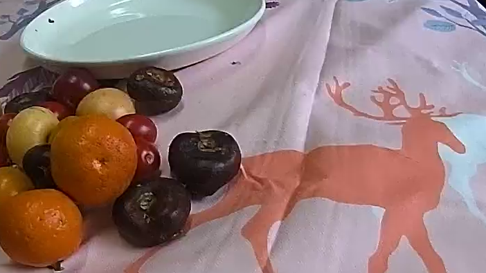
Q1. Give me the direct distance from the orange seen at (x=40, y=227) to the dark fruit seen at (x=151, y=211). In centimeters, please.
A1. About 5.8 centimeters.

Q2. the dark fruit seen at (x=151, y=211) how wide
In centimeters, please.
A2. About 4.2 centimeters.

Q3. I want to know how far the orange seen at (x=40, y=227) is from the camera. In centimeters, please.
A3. About 19.0 centimeters.

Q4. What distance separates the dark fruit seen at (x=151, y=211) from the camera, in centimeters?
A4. About 21.7 centimeters.

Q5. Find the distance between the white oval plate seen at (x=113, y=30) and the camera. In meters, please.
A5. About 0.453 meters.

